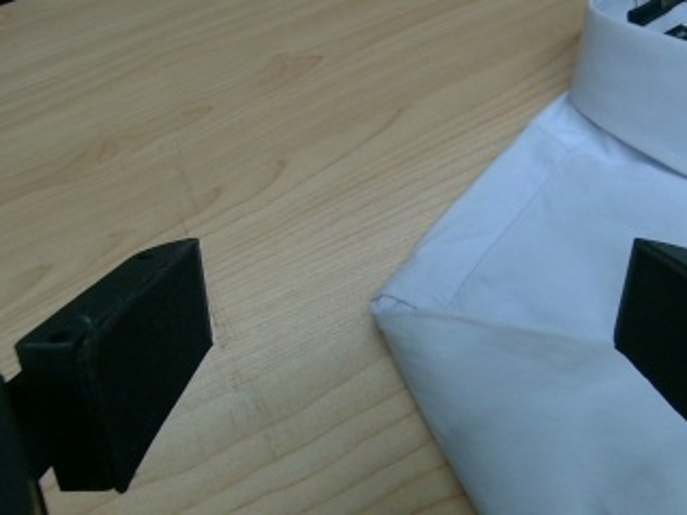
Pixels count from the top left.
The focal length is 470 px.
### How far is point (421, 361) from me, looking through this camera?
Options: 28.2 cm | 15.5 cm
15.5 cm

### distance from point (385, 241) to point (432, 146)?
Options: 10.3 cm | 34.5 cm | 18.9 cm | 5.6 cm
5.6 cm

### Which is farther from the spot the photo was taken from, point (342, 483) or point (432, 232)?
Options: point (342, 483) | point (432, 232)
point (432, 232)

### Which is the more faraway one, point (685, 61) or point (432, 146)?
Options: point (432, 146) | point (685, 61)
point (432, 146)

